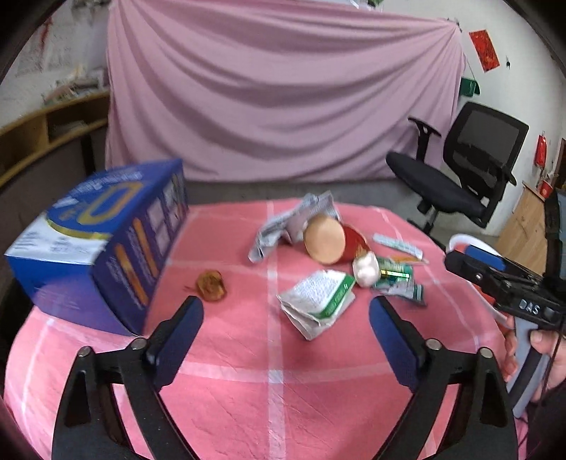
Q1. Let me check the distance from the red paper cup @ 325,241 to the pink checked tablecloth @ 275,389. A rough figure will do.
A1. approx. 6in

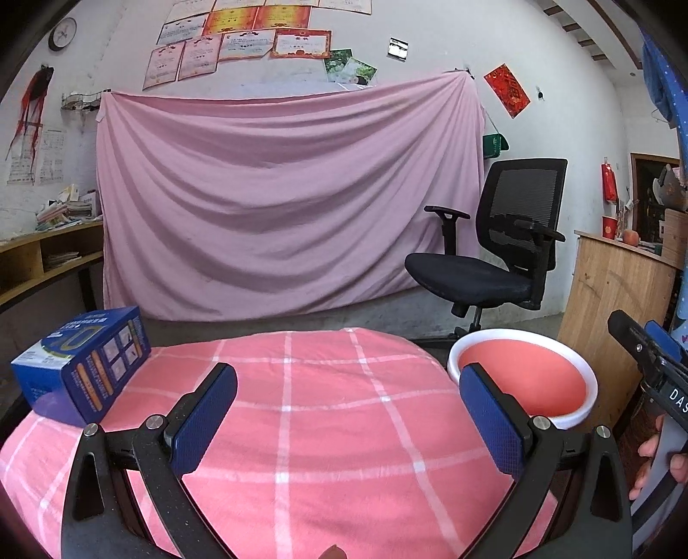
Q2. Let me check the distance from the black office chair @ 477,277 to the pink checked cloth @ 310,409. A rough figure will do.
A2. approx. 27in

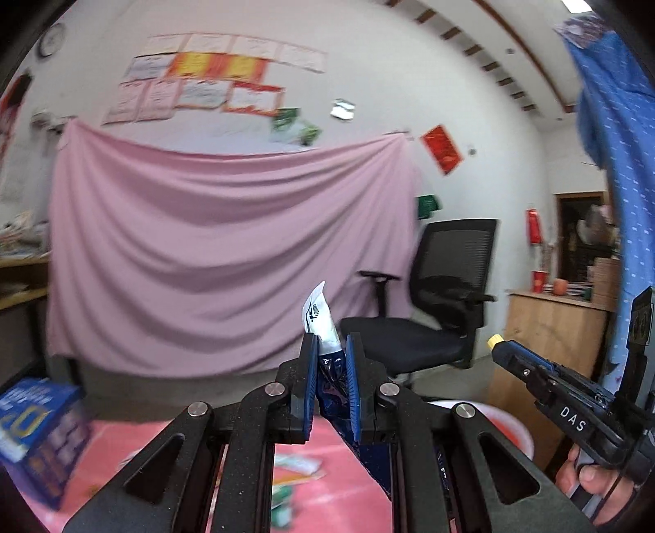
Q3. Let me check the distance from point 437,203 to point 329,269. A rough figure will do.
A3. approx. 28in

